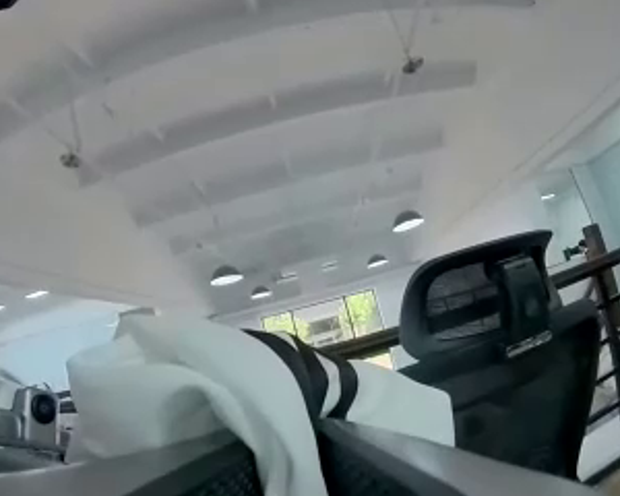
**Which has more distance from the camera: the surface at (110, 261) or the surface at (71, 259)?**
the surface at (110, 261)

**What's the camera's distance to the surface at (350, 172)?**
514 cm

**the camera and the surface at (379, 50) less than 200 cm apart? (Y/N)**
N

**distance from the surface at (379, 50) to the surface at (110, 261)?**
469 cm

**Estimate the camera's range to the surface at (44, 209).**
319 cm

